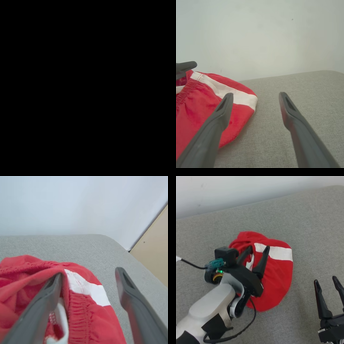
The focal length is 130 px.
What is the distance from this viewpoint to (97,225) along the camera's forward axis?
670mm

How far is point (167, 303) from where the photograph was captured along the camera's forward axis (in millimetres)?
352

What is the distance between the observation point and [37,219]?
0.446 metres

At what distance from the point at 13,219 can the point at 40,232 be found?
0.363 feet

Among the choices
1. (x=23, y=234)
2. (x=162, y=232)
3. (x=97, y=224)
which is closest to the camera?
(x=23, y=234)

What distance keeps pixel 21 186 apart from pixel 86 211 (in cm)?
28.1

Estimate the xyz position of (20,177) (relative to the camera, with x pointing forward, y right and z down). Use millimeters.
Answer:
(334, -163, -213)

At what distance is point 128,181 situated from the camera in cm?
58.8

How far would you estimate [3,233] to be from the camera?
0.409 m

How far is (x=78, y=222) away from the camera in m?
0.576

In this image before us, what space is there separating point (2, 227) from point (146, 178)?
683 mm

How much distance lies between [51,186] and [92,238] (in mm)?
214

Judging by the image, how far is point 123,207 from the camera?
69.3 cm

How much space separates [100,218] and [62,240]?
341 millimetres

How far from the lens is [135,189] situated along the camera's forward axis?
647 millimetres

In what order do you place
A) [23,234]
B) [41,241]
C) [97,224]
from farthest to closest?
[97,224] > [23,234] > [41,241]

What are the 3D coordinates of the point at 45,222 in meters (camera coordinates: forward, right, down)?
(0.476, -0.139, -0.137)

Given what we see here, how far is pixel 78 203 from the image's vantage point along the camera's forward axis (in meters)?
0.504

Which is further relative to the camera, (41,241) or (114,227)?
(114,227)

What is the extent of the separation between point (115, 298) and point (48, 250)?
0.595 ft

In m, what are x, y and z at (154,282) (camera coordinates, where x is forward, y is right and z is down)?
(0.421, 0.226, 0.072)

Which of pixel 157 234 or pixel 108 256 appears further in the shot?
pixel 157 234

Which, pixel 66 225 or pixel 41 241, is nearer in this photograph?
pixel 41 241
